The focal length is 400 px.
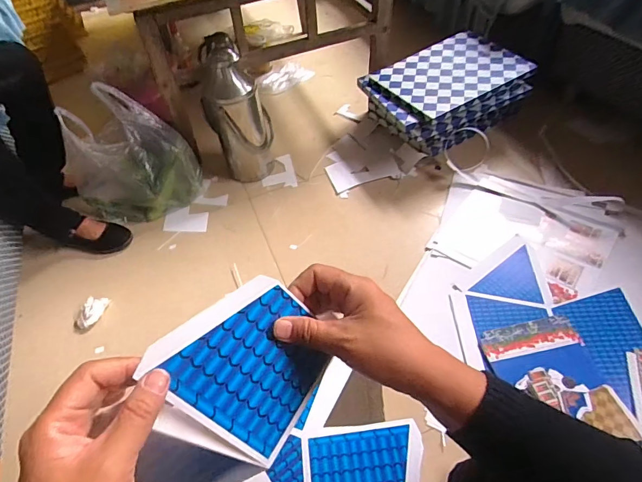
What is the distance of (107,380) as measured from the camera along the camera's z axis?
0.261 m

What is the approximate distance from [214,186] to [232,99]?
30.8 cm

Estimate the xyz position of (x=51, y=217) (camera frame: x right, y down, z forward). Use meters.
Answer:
(-0.823, -0.072, 1.222)

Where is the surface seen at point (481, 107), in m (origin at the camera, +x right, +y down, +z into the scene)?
(0.478, -0.399, 1.193)

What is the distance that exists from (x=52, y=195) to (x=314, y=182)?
81.3 cm

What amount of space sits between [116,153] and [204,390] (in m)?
1.043

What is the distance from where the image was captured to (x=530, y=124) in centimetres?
139.7

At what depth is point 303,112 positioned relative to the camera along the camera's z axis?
1503mm

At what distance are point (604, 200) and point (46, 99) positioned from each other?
5.252 ft

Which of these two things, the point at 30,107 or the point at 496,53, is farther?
the point at 496,53

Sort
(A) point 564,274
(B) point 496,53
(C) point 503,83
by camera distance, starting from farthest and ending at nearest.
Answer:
(B) point 496,53
(C) point 503,83
(A) point 564,274

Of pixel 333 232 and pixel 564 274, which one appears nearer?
pixel 564 274

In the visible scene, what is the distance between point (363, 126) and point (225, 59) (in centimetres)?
55.9

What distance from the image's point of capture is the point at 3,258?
0.924 m

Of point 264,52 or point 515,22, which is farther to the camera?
point 515,22

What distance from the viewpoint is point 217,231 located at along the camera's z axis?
119.2cm

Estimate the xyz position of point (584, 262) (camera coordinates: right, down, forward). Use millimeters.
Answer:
(645, 53, 980)

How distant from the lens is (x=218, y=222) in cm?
121.3

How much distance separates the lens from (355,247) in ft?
3.611

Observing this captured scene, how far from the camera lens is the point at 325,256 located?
1089 millimetres

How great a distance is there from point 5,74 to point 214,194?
63.8cm

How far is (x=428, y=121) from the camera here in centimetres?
113.4

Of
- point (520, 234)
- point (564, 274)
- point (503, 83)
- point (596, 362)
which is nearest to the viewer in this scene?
point (596, 362)
